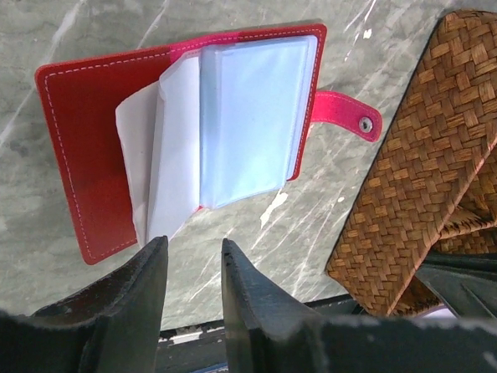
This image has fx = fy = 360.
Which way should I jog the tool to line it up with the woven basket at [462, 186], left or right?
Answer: right
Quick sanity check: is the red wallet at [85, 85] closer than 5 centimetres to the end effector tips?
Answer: no
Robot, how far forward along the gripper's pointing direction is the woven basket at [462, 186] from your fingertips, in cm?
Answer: 9.0 centimetres
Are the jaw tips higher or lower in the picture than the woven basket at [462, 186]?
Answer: lower
